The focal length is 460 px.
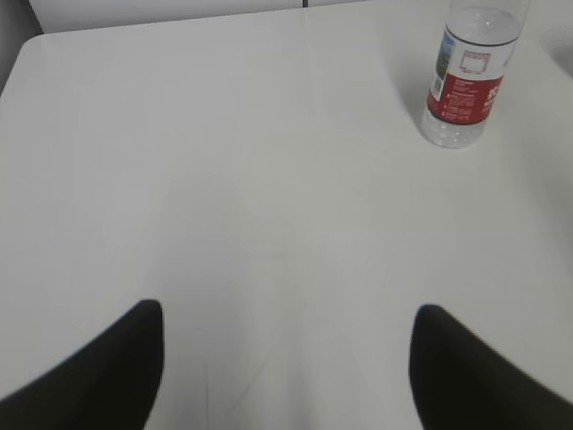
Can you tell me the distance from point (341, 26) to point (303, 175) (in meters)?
0.287

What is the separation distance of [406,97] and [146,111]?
11.84 inches

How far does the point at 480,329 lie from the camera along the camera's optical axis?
355 millimetres

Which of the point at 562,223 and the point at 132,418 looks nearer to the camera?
the point at 132,418

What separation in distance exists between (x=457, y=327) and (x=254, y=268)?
29.8 cm

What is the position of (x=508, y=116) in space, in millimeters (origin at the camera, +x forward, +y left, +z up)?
(505, -240, 107)

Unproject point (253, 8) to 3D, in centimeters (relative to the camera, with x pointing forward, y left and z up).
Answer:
(67.7, 4.8, 30.5)

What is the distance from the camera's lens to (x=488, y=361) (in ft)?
0.299

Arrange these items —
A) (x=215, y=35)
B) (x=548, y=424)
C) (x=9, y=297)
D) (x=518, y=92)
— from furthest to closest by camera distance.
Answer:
(x=215, y=35) → (x=518, y=92) → (x=9, y=297) → (x=548, y=424)

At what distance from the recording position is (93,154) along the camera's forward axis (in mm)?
491

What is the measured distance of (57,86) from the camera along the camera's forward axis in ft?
1.872

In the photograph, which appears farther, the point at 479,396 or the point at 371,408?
the point at 371,408

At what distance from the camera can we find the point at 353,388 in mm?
331

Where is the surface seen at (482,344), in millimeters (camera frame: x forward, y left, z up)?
(99, -41, -27)

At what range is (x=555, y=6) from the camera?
25.39 inches

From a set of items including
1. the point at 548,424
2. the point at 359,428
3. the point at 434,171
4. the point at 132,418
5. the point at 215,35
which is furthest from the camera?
the point at 215,35

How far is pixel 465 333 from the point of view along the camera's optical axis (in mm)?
103

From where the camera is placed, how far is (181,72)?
1.903ft

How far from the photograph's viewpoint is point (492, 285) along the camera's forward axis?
14.85 inches

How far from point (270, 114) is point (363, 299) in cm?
24.8

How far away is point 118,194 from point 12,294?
0.409 ft

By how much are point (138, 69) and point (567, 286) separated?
0.524m
